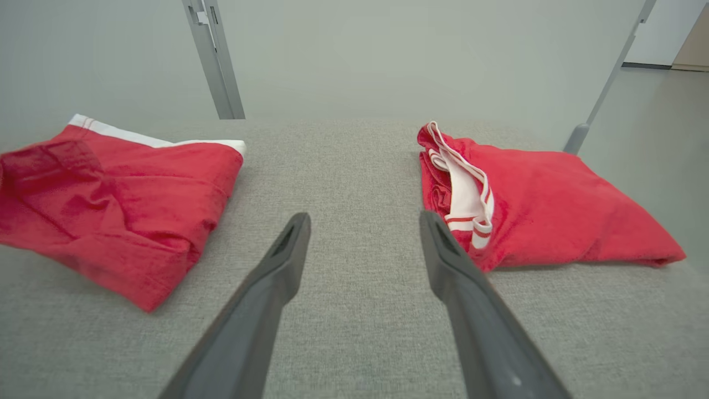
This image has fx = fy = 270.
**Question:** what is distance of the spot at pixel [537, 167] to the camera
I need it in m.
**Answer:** 0.270

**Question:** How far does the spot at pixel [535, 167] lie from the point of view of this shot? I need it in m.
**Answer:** 0.269

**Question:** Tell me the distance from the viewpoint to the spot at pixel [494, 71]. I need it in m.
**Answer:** 0.671

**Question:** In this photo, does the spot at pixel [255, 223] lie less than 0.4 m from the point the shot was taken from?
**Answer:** Yes

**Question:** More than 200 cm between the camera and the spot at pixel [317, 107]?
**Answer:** No

